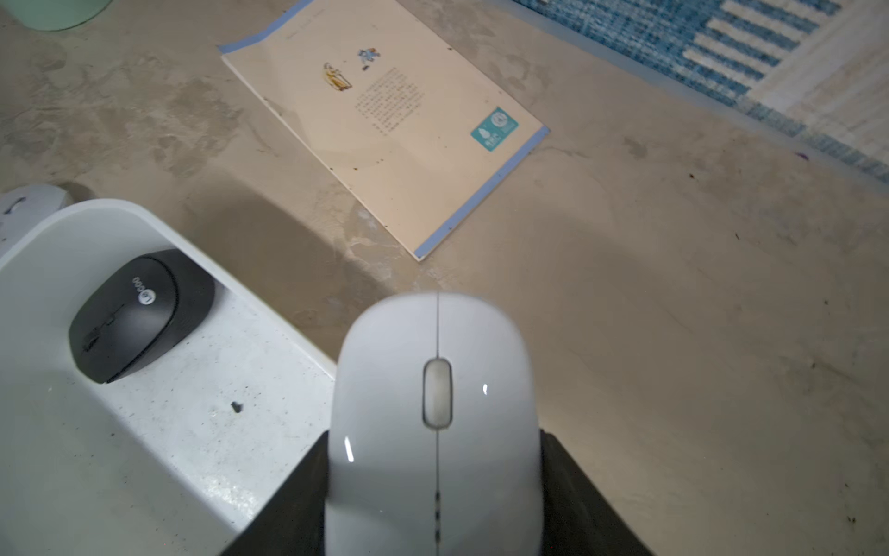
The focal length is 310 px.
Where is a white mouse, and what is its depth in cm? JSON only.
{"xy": [440, 502], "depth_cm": 7.1}
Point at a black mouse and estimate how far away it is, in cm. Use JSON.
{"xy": [153, 302], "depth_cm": 21.0}
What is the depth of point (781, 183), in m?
0.277
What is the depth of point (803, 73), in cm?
27.0
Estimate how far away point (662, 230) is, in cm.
26.3
